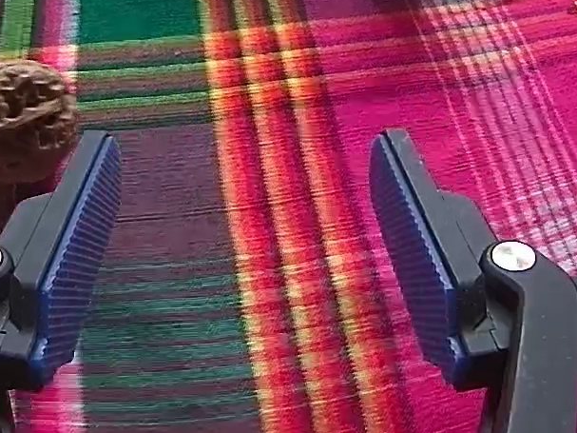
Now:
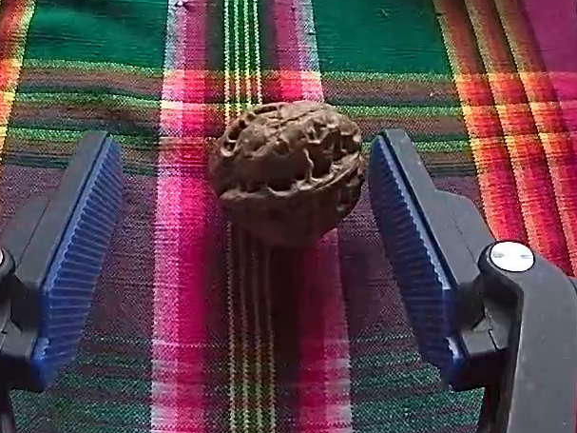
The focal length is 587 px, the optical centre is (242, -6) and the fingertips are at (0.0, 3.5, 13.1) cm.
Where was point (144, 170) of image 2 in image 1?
out of view
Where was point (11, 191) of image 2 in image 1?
out of view
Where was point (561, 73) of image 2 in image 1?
[323, 21]
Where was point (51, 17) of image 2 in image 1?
out of view
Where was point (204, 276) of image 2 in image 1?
out of view
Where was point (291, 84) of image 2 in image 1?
[50, 57]
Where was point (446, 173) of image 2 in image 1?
[182, 123]
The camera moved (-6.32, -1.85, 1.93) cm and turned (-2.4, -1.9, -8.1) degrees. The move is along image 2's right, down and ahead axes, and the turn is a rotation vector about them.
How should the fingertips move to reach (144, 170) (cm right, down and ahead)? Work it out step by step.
In image 1: out of view, so can't triangulate
Depth by eye ≈ 12.5 cm
Right of the camera ≈ -2.2 cm
Down from the camera ≈ 3.9 cm
Offset = (right, down, depth) - fingertips = (-2.2, 3.9, 12.5) - (0.0, 3.5, 13.1) = (-2.2, 0.4, -0.6) cm
Would closing now pinch that exact spot? maybe
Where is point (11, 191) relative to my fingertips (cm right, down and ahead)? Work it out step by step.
In image 1: out of view, so can't triangulate
Depth by eye ≈ 11.8 cm
Right of the camera ≈ -5.1 cm
Down from the camera ≈ 4.4 cm
Offset = (right, down, depth) - fingertips = (-5.1, 4.4, 11.8) - (0.0, 3.5, 13.1) = (-5.1, 0.9, -1.3) cm
Would closing now pinch that exact spot? no
